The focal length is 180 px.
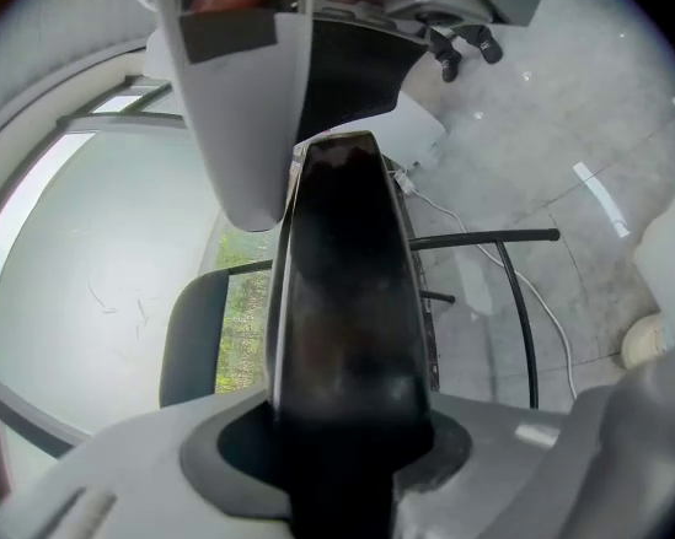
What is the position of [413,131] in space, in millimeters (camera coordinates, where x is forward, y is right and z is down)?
(664, 319, -575)

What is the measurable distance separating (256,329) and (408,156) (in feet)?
3.186

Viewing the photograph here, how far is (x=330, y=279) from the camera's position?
8.3cm

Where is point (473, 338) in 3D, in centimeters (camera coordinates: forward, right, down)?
(45.3, 39.9, 19.0)

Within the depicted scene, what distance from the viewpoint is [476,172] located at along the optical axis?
1.775 feet

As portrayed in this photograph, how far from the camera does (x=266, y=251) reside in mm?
780

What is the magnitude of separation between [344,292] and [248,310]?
663 millimetres

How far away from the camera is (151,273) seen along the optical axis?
49.9 cm

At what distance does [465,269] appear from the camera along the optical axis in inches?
20.99

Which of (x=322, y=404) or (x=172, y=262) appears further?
(x=172, y=262)

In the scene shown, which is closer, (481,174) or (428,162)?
(481,174)

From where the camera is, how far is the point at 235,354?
54.8 cm

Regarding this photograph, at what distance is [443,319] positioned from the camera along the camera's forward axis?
0.554m

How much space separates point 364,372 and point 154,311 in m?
0.756

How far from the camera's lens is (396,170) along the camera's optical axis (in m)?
0.910

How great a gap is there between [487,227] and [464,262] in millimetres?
130

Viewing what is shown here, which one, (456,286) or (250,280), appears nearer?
(456,286)

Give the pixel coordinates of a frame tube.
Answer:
(482, 236)
